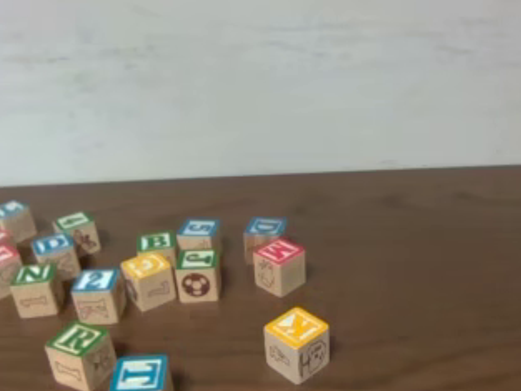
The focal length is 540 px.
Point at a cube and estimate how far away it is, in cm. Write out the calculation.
Pixel: (297, 331)
Edges: (297, 308), (297, 383)
Size in pixels = 383 − 308 = 75 px
True size ≈ 4.7 cm
Depth = focal length × true size / size in pixels = 540 × 4.7 / 75 = 33.8 cm
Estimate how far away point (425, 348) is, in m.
0.36
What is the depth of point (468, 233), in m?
0.48
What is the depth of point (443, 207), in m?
0.53
